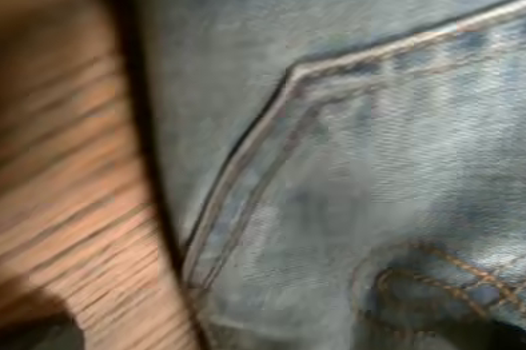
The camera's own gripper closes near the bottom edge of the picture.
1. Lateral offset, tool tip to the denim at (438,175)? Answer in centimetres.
Maybe 3.9 centimetres right.
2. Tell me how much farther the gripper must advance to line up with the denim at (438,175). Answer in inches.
The denim at (438,175): 1.1 inches.
